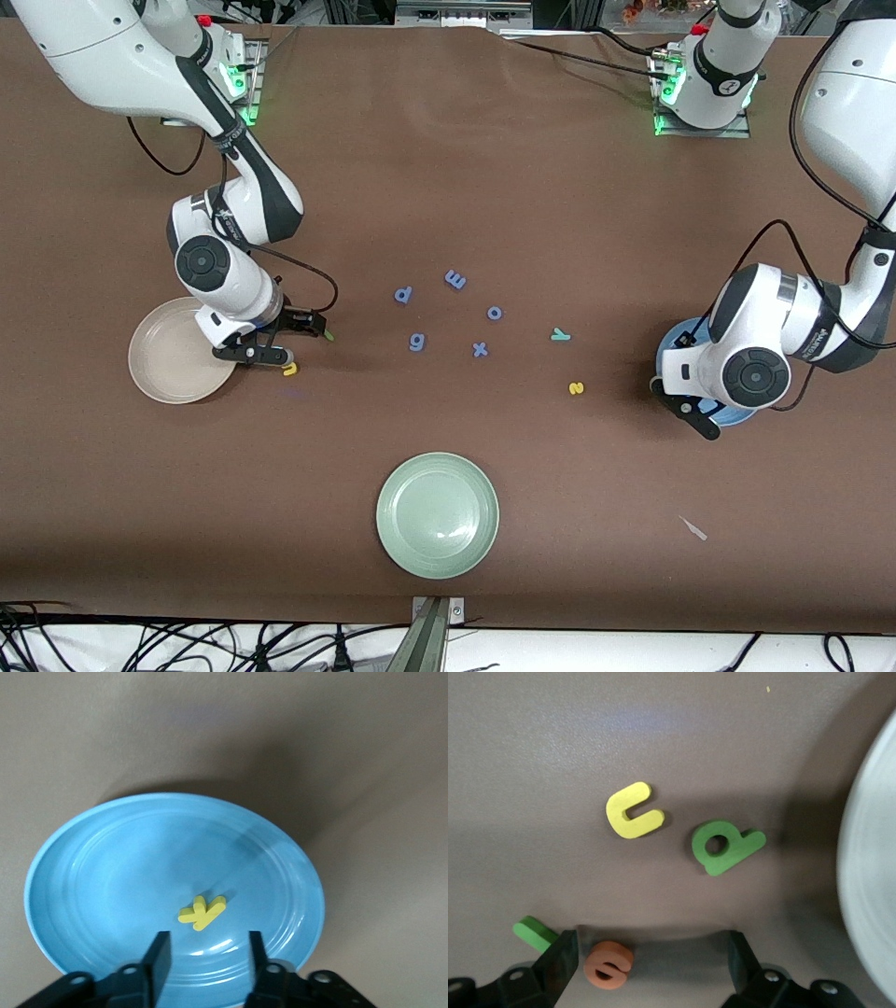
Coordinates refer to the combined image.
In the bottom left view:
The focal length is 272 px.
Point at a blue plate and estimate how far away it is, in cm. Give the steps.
Pixel: (106, 882)
Opposite edges: (39, 849), (313, 948)
Size in pixels = √((313 − 39)² + (948 − 849)²) = 291 px
Actual size ≈ 18.9 cm
Depth = focal length × actual size ÷ size in pixels = 272 × 18.9 ÷ 291 = 17.7 cm
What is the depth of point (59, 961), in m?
0.195
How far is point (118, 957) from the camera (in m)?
0.216
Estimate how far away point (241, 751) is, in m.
0.157
